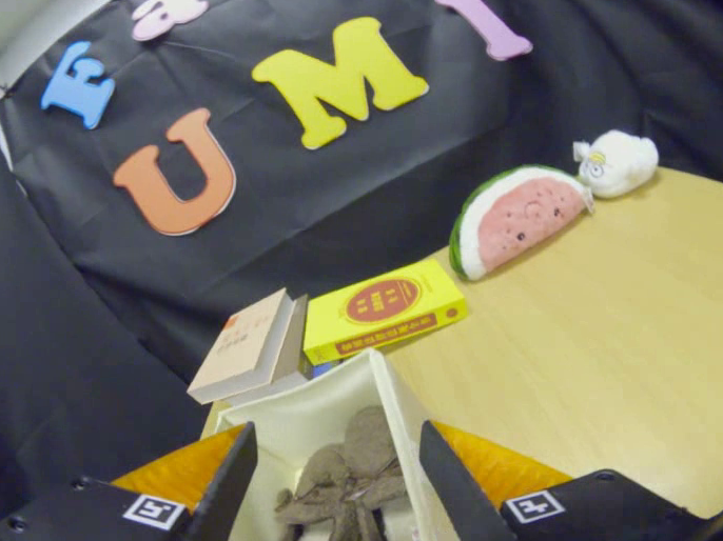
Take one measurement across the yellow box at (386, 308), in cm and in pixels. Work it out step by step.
Actual size ≈ 27.0 cm
Endpoints: (305, 337), (455, 285)
Size in the image = √((455 − 305)² + (337 − 285)²) = 159 px
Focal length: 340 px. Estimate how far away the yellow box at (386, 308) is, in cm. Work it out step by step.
Depth = focal length × actual size / size in the image = 340 × 27.0 / 159 = 57.7 cm
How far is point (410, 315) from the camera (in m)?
0.507
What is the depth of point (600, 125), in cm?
71.0
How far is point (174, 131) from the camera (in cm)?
71.8
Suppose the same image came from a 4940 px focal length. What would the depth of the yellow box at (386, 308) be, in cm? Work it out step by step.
Depth = focal length × actual size / size in the image = 4940 × 27.0 / 159 = 838.9 cm
